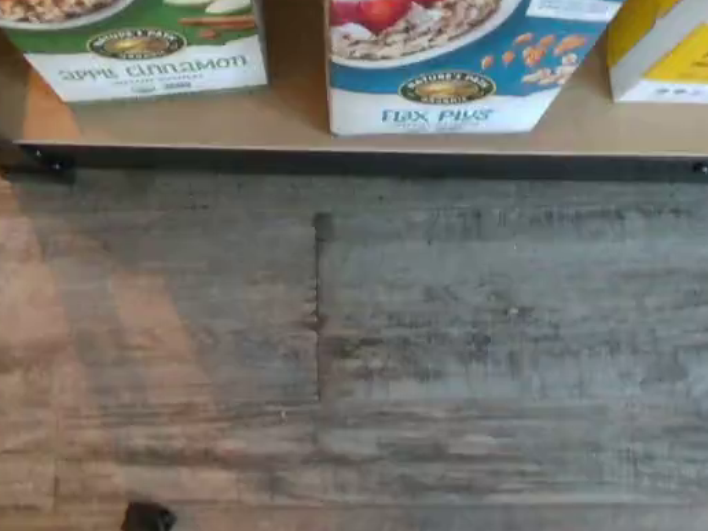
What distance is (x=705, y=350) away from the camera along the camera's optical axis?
0.579 m

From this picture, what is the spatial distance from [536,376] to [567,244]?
0.312 ft

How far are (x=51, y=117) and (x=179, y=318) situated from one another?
0.157 meters

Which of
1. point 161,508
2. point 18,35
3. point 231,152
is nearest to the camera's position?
point 18,35

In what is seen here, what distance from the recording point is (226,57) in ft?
1.496

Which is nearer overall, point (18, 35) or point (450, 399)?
point (18, 35)

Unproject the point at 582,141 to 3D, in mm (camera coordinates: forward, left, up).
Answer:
(518, -142, 77)

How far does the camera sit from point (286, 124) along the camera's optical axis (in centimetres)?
51.2

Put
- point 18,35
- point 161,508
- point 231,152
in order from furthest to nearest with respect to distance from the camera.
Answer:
point 161,508, point 231,152, point 18,35

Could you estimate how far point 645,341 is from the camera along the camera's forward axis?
0.579m

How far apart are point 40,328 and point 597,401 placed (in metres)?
0.387

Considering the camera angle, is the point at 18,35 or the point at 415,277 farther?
the point at 415,277

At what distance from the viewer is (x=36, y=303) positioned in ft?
1.888

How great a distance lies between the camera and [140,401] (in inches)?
22.38

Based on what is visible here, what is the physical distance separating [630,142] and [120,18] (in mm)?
311

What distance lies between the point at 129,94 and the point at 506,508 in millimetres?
363

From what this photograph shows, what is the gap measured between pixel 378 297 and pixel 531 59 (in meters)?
0.225

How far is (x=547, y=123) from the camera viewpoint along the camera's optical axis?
51.8cm

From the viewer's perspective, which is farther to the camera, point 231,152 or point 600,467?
point 600,467

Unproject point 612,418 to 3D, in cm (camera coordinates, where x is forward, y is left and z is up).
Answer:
(57.2, -17.7, -10.5)

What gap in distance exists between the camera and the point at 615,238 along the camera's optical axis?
58.7cm

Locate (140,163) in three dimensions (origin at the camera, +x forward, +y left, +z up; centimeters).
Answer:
(55.9, 14.4, 6.9)

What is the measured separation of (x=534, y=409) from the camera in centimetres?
57.2
